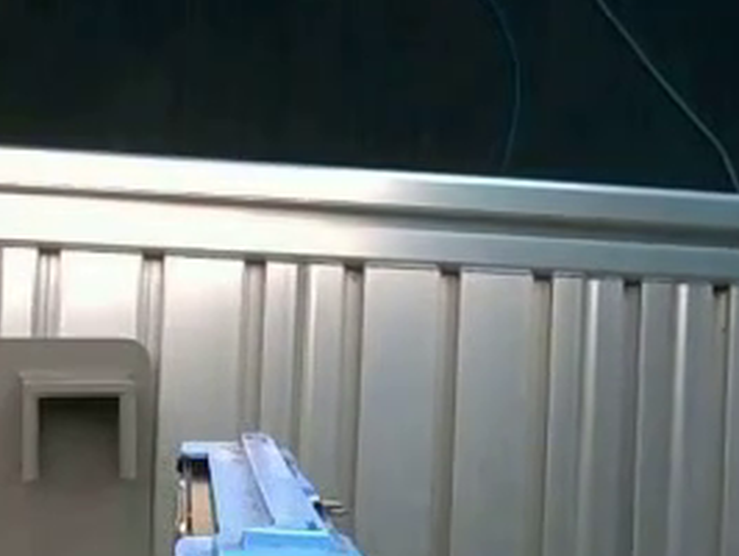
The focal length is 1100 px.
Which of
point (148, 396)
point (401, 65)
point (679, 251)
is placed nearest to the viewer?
point (148, 396)

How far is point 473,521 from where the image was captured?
0.452 m

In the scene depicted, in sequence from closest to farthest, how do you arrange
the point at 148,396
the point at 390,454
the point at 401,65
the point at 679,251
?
the point at 148,396 → the point at 390,454 → the point at 679,251 → the point at 401,65

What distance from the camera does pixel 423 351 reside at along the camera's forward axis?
449 mm

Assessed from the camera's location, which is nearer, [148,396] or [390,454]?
[148,396]

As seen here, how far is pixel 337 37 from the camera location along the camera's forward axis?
132.0cm

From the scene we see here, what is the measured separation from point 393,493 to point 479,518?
3.8 centimetres

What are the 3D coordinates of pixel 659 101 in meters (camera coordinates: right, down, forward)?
(0.356, -0.219, 1.437)

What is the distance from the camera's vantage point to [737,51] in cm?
146.6

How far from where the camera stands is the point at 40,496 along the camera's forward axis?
1.288 ft

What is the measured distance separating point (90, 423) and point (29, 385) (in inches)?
1.50

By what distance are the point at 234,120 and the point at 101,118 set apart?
0.155m

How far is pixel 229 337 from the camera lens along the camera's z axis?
0.426m

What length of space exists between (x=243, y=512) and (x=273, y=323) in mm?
293

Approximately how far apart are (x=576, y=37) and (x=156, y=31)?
0.519 meters

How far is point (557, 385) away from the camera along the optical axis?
0.464 m

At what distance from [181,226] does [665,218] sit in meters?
0.201

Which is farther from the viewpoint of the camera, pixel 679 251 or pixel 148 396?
pixel 679 251

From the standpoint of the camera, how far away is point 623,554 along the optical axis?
0.470 meters

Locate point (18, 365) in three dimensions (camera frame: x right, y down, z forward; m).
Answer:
(-0.130, 0.032, 0.393)

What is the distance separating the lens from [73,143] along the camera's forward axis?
1222 millimetres

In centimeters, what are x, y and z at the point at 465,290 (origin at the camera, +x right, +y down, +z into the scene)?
(3.7, 0.5, 45.5)

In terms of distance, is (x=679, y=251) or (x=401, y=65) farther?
(x=401, y=65)
